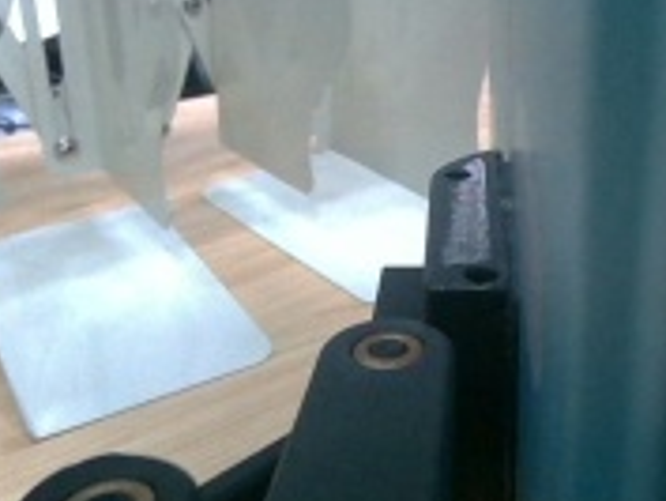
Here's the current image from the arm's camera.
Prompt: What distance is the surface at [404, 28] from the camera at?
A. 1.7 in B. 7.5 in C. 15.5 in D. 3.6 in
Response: C

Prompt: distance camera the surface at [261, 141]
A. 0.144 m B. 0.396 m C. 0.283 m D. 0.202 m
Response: B

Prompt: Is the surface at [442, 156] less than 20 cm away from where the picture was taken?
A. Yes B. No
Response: B

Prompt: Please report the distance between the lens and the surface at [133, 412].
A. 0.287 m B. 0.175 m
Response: A

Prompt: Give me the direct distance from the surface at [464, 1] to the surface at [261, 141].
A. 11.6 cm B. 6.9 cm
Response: A

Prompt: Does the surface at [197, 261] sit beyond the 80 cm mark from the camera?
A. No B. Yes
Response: A

